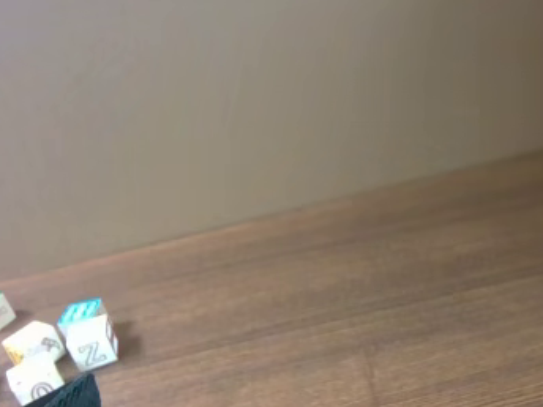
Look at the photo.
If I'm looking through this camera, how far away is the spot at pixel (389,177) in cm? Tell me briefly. About 64.3 centimetres from the camera.
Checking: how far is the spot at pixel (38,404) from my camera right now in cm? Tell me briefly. Looks like 8.4 centimetres.
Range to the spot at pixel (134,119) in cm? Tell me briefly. About 59.4 centimetres.
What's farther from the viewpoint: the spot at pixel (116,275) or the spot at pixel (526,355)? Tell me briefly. The spot at pixel (116,275) lies farther out.
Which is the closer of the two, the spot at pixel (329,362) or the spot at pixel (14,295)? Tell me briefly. The spot at pixel (329,362) sits closer.
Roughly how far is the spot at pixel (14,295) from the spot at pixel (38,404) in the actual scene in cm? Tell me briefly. Estimated: 57.4 centimetres.
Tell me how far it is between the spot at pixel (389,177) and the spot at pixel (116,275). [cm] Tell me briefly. Somewhere around 34.2 centimetres.
